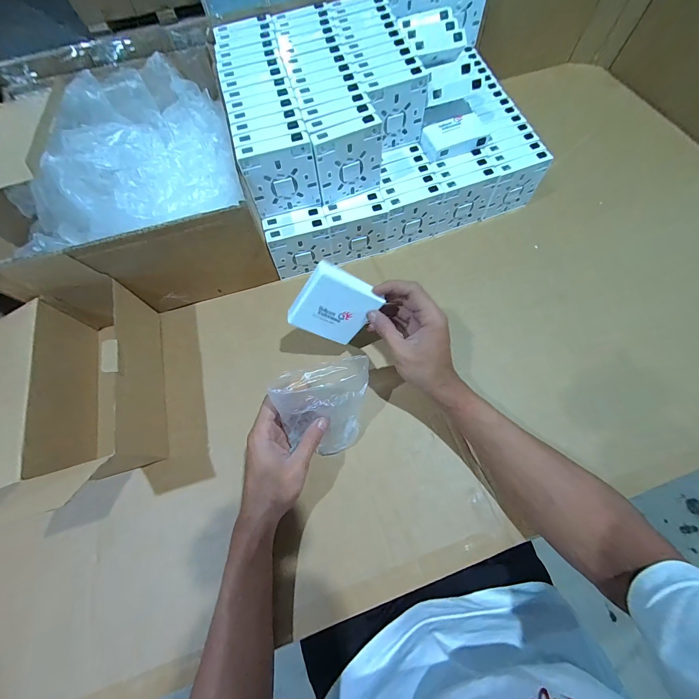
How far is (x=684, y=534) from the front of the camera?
39.18 inches

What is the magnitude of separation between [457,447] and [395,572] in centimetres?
15.6

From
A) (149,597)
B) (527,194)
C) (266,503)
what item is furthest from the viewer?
(527,194)

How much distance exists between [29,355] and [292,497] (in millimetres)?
336

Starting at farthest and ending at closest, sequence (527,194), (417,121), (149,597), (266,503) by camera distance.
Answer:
(527,194), (417,121), (149,597), (266,503)

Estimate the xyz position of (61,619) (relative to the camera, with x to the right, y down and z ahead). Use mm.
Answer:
(-315, 295, 338)

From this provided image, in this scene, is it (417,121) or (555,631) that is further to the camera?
(417,121)

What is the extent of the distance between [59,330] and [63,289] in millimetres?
53

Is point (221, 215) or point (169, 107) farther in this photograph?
point (169, 107)

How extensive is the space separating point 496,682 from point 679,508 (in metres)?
1.272

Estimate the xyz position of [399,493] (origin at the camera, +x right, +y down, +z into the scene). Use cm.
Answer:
(6.0, 17.3, 37.3)

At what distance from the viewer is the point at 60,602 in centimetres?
34.2

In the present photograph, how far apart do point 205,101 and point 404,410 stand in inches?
20.50

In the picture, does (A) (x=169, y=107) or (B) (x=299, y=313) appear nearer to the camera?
(B) (x=299, y=313)

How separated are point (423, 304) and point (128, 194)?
364 millimetres

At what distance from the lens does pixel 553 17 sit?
2.086 feet

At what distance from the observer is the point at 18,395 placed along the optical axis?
32.9 centimetres

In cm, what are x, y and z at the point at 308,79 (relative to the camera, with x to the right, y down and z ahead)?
(-5.3, -34.6, 39.7)

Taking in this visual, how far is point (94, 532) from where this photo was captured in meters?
0.364

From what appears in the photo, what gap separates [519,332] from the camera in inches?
16.99

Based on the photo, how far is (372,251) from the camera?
0.494 meters

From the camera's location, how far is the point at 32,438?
1.062 feet

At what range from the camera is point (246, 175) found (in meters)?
0.366
